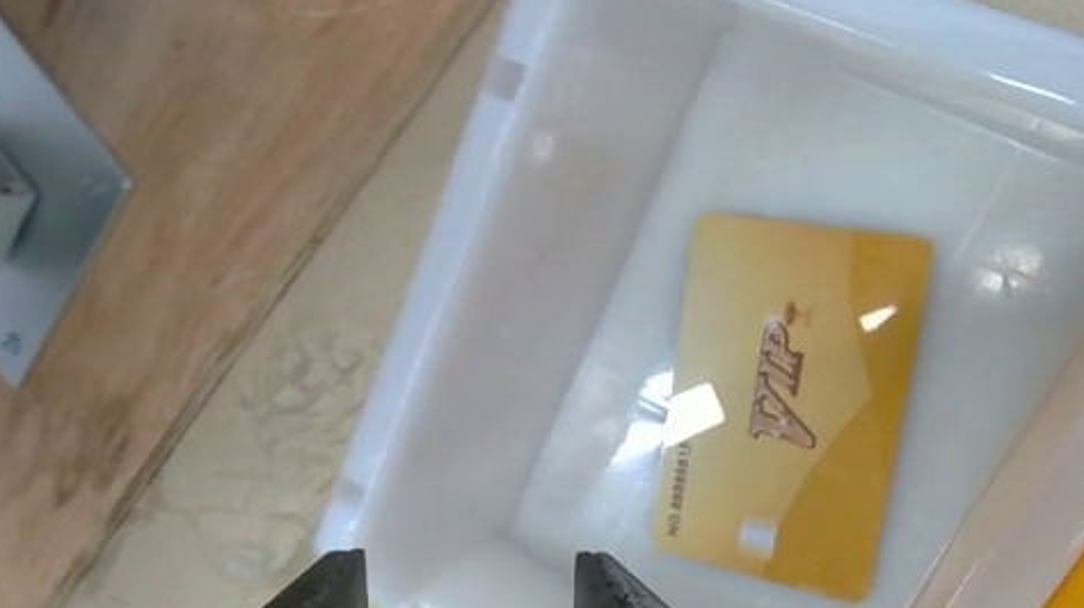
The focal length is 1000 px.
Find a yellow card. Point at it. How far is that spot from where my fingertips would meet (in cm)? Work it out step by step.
Where the fingertips would meet: pixel (465, 583), depth ≈ 14.8 cm
Yellow card: pixel (806, 291), depth ≈ 22.9 cm
Forward = object depth − fingertip depth = 22.9 − 14.8 = 8.1 cm
Right of the fingertips ≈ 7.7 cm
Down from the fingertips ≈ -5.3 cm
Distance = √(forward² + right² + down²) = √(8.1² + 7.7² + (-5.3)²) = 12.4 cm
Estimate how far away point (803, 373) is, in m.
0.231
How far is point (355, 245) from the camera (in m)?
0.291
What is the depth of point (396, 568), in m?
0.230
